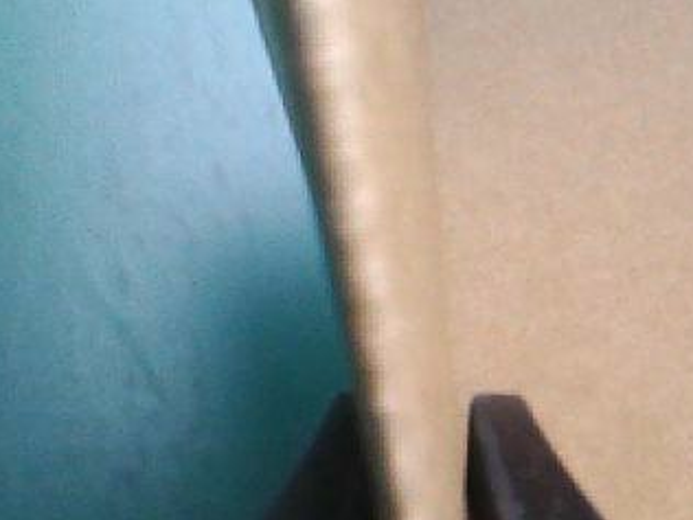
- Estimate the camera's range to the teal-green cover at pixel column 178, row 378. In mm, please. No need to be exact. Number only.
= 284
- So how far away from us is the spot at pixel column 152, row 31 in this picture? In mm, please. No need to be exact. Number only.
= 308
- In this photo, does the spot at pixel column 187, row 321 lie less than 100 mm from the point the shot was taken from? Yes or no?
= no
- From where this photo was taken, how far away is the spot at pixel column 244, row 218? In mm, please. No need to be exact. Number only.
= 297
- Can you tell if the spot at pixel column 222, row 501 is more than 400 mm away from the camera? Yes or no?
= no
- Depth to the spot at pixel column 55, row 459, please. In mm, please. No need to be exact. Number only.
= 275
- Need depth of the spot at pixel column 297, row 336 from the camera. In mm, please. No need to be exact. Number only.
= 291
- need distance the spot at pixel column 297, row 336 to the teal-green cover at pixel column 178, row 378
In mm, please. No need to be exact. Number only.
= 32
